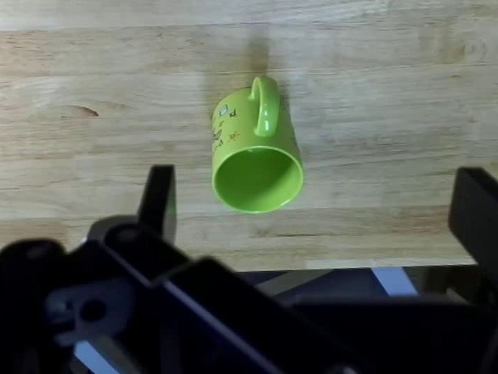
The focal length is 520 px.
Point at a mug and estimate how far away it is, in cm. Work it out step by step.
Location: (256, 160)
Edges: (235, 91), (266, 211)
Size in the image = √((266 - 235)² + (211 - 91)²) = 124 px
Real size ≈ 12.3 cm
Depth = focal length × real size / size in the image = 520 × 12.3 / 124 = 51.6 cm
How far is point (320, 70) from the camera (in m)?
0.516
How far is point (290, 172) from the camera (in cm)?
50.5
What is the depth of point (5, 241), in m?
0.669
